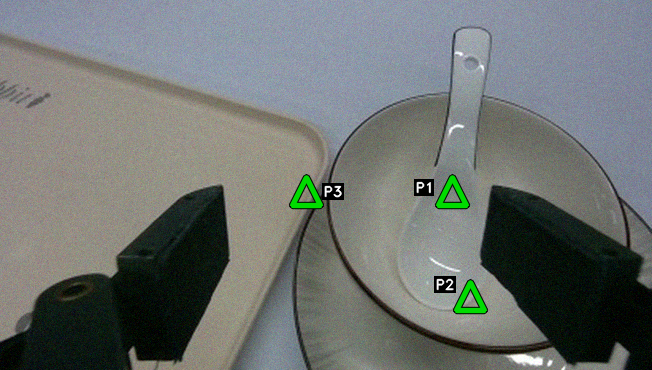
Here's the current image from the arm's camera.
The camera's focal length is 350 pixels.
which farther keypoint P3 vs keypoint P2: Keypoint P3.
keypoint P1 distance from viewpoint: 174 millimeters.
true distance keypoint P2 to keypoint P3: 111 millimeters.
